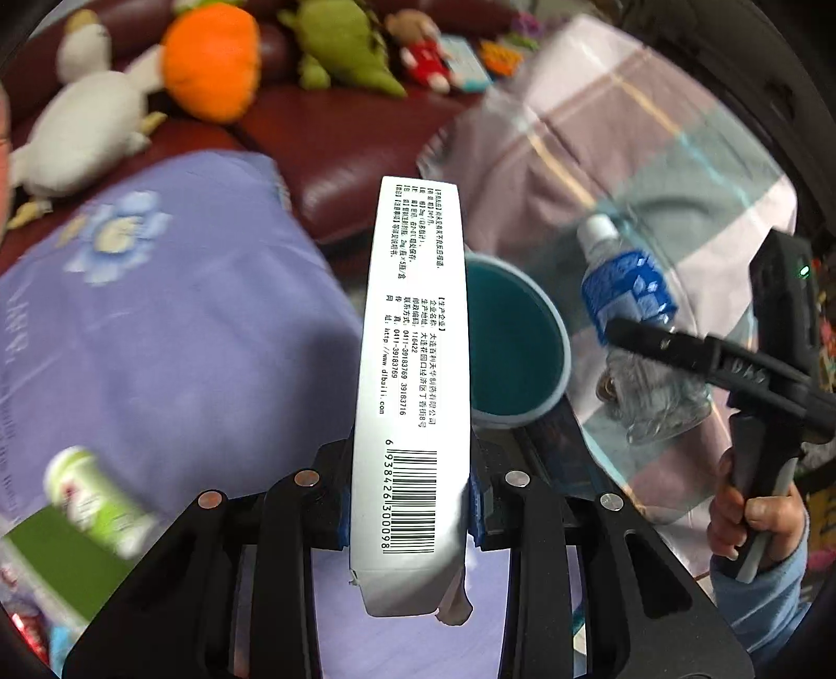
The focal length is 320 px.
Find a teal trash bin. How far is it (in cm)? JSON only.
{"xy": [515, 340], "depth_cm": 48.1}
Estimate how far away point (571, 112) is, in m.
0.333
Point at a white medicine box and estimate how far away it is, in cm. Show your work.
Position in the image: (412, 334)
Edge pixels: (357, 395), (469, 399)
Span in pixels = sqrt((469 - 357)**2 + (399 - 395)**2) = 112 px
Actual span ~ 3.2 cm
Depth = focal length * actual span / span in pixels = 320 * 3.2 / 112 = 9.1 cm
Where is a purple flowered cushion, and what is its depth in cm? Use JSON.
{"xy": [156, 324], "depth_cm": 20.7}
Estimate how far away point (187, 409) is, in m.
0.188
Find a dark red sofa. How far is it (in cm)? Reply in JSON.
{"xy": [344, 136], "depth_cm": 51.4}
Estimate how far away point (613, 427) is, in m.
0.405
